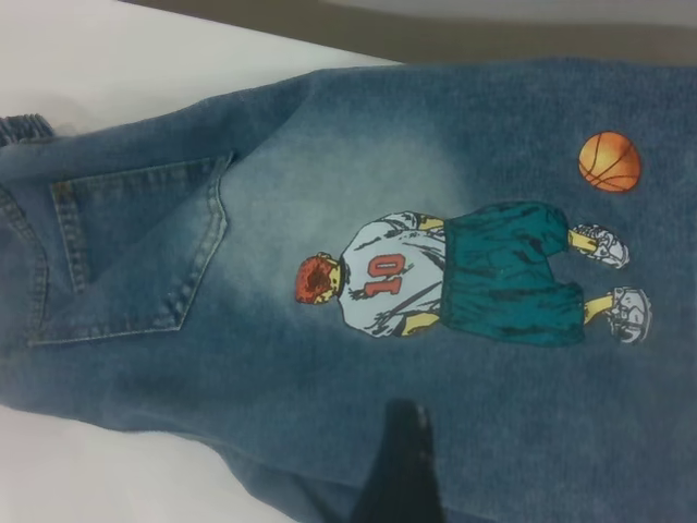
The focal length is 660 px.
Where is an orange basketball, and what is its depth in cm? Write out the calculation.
Location: (610, 160)
Edge pixels: (579, 162), (639, 162)
Apparent size = 639 - 579 = 60 px
Physical size ≈ 2.5 cm
Depth = focal length · physical size / apparent size = 660 · 2.5 / 60 = 27.5 cm
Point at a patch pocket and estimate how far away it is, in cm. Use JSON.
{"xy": [131, 251], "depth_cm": 35.1}
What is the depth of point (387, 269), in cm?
29.9
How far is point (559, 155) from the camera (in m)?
0.288
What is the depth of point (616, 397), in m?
0.262
